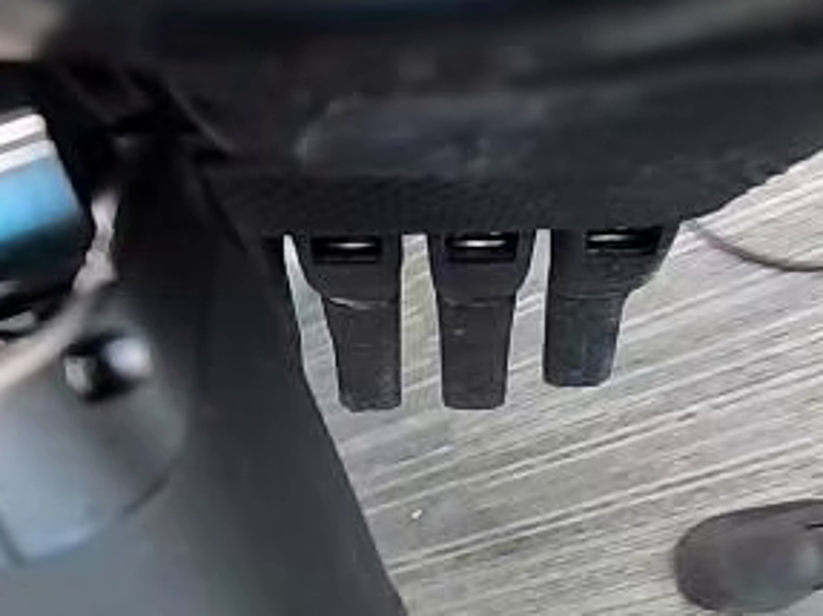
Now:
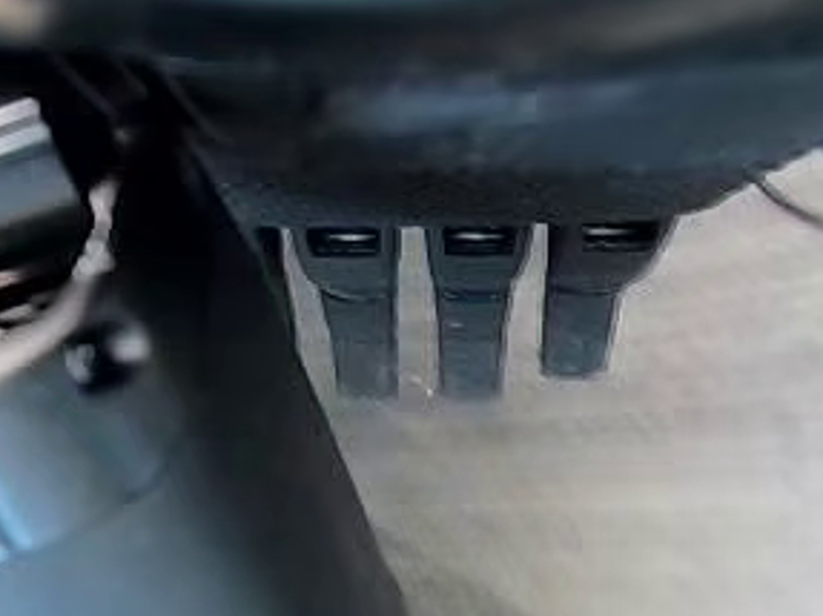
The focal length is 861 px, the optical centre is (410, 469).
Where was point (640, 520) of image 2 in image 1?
[685, 602]
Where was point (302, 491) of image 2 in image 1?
on the gripper
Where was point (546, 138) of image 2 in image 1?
on the gripper
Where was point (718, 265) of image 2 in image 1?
[691, 324]
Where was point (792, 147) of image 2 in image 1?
on the gripper
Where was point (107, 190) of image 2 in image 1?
on the gripper
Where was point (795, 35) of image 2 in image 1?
on the gripper
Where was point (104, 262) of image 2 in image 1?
on the gripper
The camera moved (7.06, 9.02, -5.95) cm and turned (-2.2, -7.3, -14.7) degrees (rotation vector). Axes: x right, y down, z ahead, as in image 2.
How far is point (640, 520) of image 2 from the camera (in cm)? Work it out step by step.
Match in image 1: (685, 602)
Lens distortion: small
With the camera's turn undone = (685, 602) rotated by (2.2, 7.3, 14.7) degrees = (767, 656)
Parallax in y = 656 - 520 = 136 px
Pixels from centre = 656 - 469 = 187 px
Depth = (focal length * move down - pixels from centre * move ahead) / parallax = (861 * 9.02 - 187 * (-5.95)) / 136 = (7766.22 - (-1112.65)) / 136 = 8878.87 / 136 = 65.3 cm
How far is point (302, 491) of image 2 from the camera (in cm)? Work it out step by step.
Match in image 1: it moves with the camera, so can't triangulate
Estimated depth ≈ 5.8 cm
